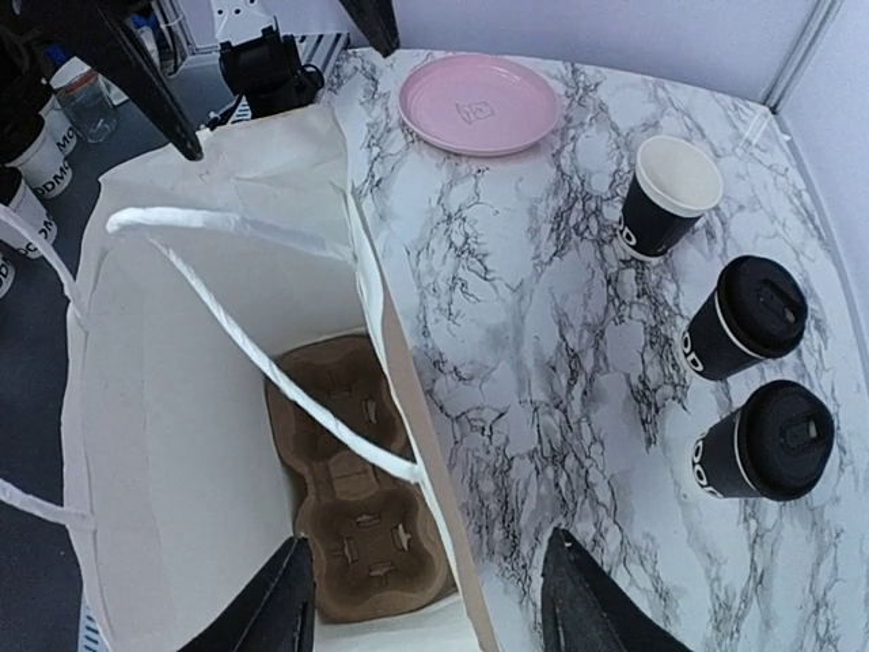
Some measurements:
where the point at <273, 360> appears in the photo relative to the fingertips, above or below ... above
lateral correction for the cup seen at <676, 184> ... right
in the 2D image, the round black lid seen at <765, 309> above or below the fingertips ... above
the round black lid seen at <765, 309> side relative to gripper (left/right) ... right
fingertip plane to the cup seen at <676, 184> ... 32.5 centimetres
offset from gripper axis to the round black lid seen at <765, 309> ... 26.0 centimetres right, 3.0 centimetres down
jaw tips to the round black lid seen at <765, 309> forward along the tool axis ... 20.3 centimetres
